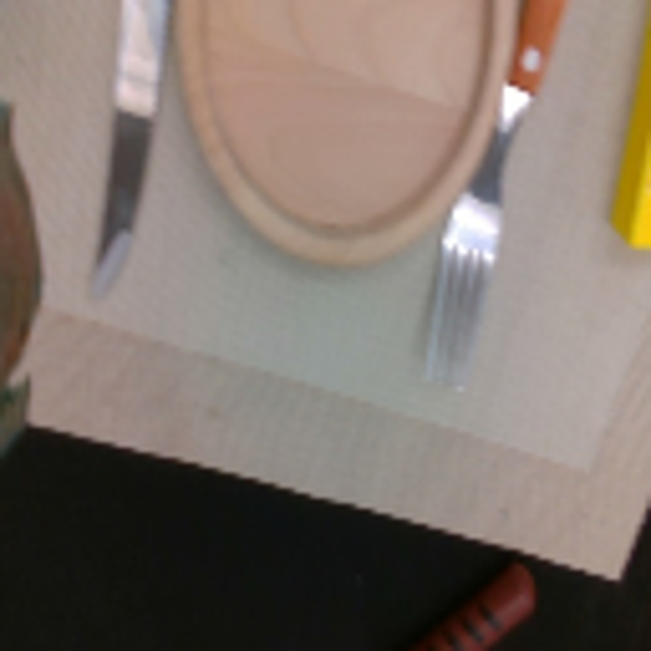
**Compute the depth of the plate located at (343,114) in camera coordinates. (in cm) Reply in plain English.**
The distance from the camera to the plate located at (343,114) comes out to 26 centimeters.

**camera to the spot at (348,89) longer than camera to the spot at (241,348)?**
no

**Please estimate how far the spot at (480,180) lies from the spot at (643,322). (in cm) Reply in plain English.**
The distance of the spot at (480,180) from the spot at (643,322) is about 10 centimeters.

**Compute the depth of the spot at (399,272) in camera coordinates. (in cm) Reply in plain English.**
In camera coordinates, the spot at (399,272) has a depth of 29 centimeters.

